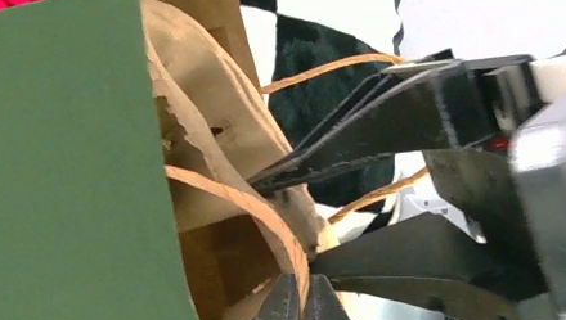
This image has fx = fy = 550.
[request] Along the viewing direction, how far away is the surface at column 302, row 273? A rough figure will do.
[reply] I'd say 20 centimeters.
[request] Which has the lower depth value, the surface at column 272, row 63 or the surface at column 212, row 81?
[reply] The closer one is the surface at column 212, row 81.
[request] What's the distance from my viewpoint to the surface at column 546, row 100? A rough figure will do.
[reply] About 14 centimeters.
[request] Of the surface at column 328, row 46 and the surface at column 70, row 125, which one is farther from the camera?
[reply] The surface at column 328, row 46 is more distant.
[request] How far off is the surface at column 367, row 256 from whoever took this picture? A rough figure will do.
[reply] I'd estimate 22 centimeters.
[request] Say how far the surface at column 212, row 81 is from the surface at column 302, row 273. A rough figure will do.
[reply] Close to 10 centimeters.
